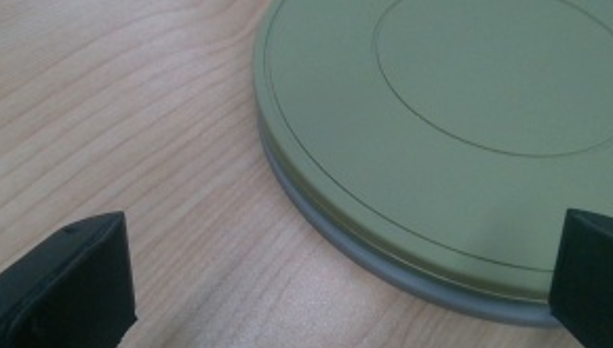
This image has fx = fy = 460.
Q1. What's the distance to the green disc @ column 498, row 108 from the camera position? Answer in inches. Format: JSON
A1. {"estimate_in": 5.4}

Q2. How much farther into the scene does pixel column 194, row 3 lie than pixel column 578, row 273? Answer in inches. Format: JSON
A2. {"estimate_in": 4.2}

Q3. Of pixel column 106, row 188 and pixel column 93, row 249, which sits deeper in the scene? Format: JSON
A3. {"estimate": "pixel column 106, row 188"}

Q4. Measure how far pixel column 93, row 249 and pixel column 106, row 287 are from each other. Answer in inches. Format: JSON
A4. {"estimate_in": 0.3}

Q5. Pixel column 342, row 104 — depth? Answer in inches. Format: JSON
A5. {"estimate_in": 5.4}

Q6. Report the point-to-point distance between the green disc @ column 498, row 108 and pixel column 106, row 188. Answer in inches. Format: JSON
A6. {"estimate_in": 4.7}

